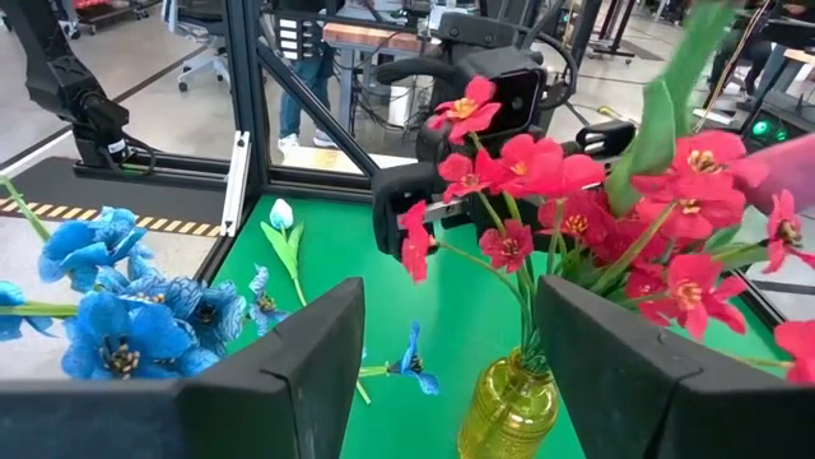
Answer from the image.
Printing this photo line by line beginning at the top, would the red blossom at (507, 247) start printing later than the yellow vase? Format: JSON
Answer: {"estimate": "no"}
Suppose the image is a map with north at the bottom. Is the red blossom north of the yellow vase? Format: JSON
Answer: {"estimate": "no"}
